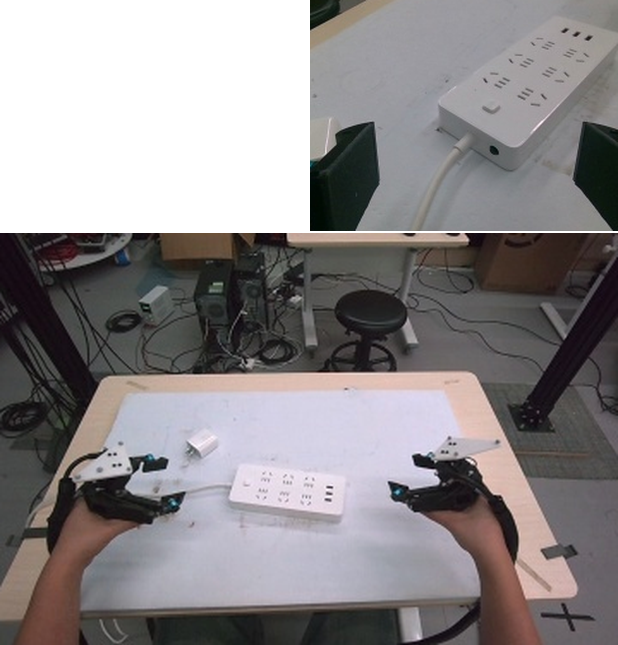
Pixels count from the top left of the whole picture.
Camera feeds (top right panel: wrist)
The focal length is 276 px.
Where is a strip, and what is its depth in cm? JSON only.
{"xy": [534, 79], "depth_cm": 25.8}
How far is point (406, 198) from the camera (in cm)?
21.4
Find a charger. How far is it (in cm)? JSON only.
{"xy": [311, 136], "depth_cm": 22.6}
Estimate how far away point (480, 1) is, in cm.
45.1
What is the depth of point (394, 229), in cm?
19.8
